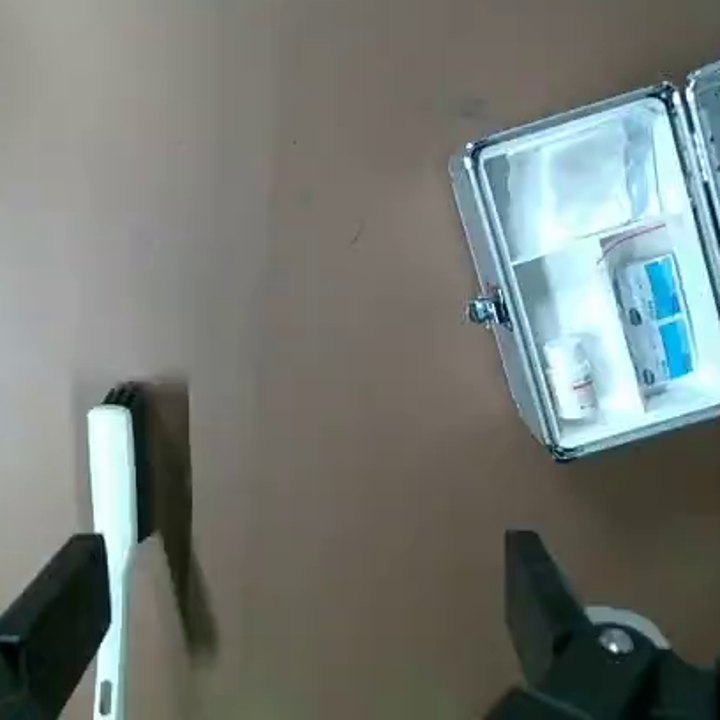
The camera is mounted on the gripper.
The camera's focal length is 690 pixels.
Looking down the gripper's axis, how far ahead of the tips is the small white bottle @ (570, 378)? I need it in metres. ~0.352 m
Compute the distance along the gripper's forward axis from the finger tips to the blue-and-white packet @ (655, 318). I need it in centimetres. ~36.7 cm
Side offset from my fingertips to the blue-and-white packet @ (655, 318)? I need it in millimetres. right 240 mm
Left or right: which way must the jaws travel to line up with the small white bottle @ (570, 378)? right
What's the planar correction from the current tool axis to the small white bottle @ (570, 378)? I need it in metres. right 0.172 m, down 0.045 m
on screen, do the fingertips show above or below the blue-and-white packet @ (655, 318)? below
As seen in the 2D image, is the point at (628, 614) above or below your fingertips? below
